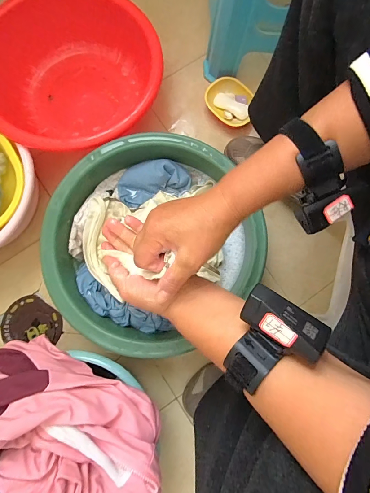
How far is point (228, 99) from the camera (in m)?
0.64
